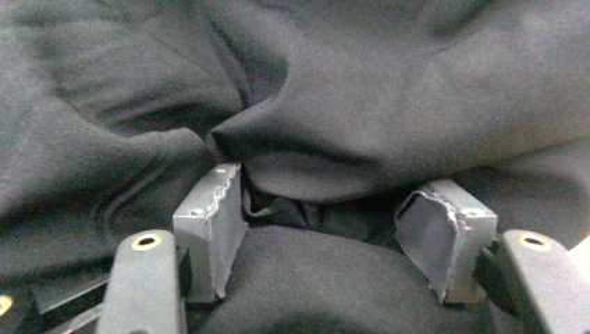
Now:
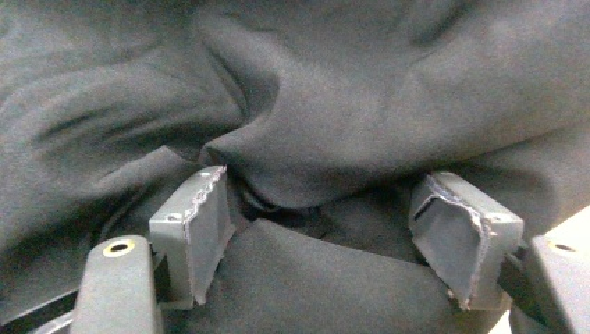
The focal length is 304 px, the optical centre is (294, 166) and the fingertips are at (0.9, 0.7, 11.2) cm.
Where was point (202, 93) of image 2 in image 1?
[204, 73]
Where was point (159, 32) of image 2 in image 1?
[159, 1]
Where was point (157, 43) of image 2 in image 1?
[157, 12]
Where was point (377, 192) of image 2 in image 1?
[387, 199]
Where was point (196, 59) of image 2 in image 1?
[199, 34]
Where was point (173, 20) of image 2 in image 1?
out of view
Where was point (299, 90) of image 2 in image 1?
[310, 77]
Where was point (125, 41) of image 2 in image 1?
[123, 5]
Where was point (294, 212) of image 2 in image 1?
[298, 211]
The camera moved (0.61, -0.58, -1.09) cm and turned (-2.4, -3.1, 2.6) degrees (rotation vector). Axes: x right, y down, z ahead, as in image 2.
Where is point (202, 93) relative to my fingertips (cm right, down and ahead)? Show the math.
Match in image 1: (204, 73)
Lens distortion: small
With the camera's turn undone = (204, 73) rotated by (2.4, 3.1, -2.6) degrees = (216, 64)
Disparity in y = 64 - 93 = -29 px
Pixels from centre = 64 - 166 = -102 px
Depth = (focal length × move down - pixels from centre × move ahead) / disparity = (304 × (-0.58) - (-102) × (-1.09)) / (-29) = (-176.32 - 111.18) / (-29) = -287.5 / (-29) = 9.9 cm
Right of the camera = (x - centre x) × depth / focal length = (202 - 294) × 9.9 / 304 = -3.0 cm
Down from the camera = (y - centre y) × depth / focal length = (93 - 166) × 9.9 / 304 = -2.4 cm
From the fingertips = (right, down, depth) - fingertips = (-3.0, -2.4, 9.9) - (0.9, 0.7, 11.2) = (-3.9, -3.1, -1.3) cm
Between the fingers? no
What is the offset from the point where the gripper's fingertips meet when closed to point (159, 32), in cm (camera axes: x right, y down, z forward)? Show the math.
Match in image 1: (159, 1)
Lens distortion: small
With the camera's turn undone = (159, 1) rotated by (2.4, 3.1, -2.6) degrees = (168, -6)
Disparity in y = -6 - 32 = -38 px
Pixels from centre = -6 - 166 = -172 px
Depth = (focal length × move down - pixels from centre × move ahead) / disparity = (304 × (-0.58) - (-172) × (-1.09)) / (-38) = (-176.32 - 187.48) / (-38) = -363.8 / (-38) = 9.6 cm
Right of the camera = (x - centre x) × depth / focal length = (159 - 294) × 9.6 / 304 = -4.3 cm
Down from the camera = (y - centre y) × depth / focal length = (32 - 166) × 9.6 / 304 = -4.2 cm
From the fingertips = (right, down, depth) - fingertips = (-4.3, -4.2, 9.6) - (0.9, 0.7, 11.2) = (-5.2, -4.9, -1.6) cm
Between the fingers? no
